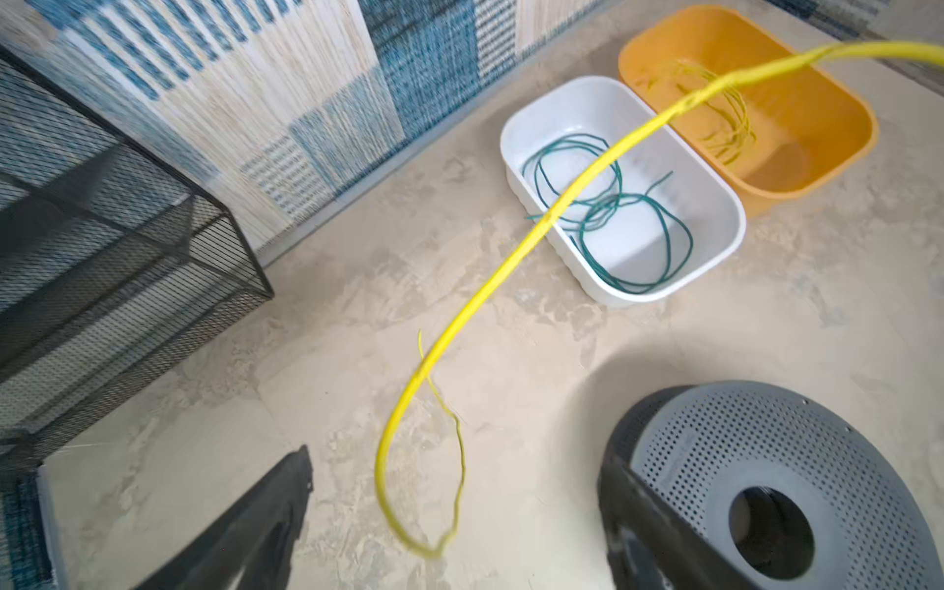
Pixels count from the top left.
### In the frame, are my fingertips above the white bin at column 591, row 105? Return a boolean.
False.

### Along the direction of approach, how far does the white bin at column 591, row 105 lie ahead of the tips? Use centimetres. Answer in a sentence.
The fingertips would come level with the white bin at column 591, row 105 after a forward move of 39.5 cm.

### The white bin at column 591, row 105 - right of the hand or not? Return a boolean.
True

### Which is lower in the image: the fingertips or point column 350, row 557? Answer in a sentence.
Point column 350, row 557 is lower in the image.

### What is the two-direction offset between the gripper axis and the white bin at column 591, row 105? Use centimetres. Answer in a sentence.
The in-plane displacement from the gripper axis to the white bin at column 591, row 105 amounts to 17.7 cm right and 9.1 cm up.

